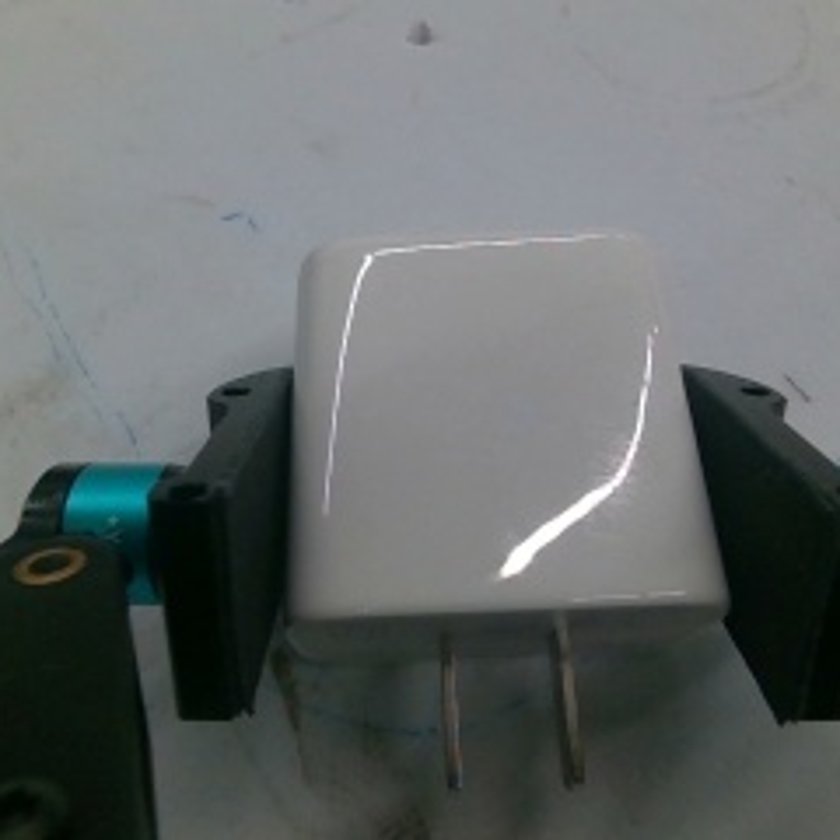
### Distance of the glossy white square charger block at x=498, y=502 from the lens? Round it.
Approximately 8 centimetres.

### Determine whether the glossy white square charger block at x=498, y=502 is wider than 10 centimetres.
no

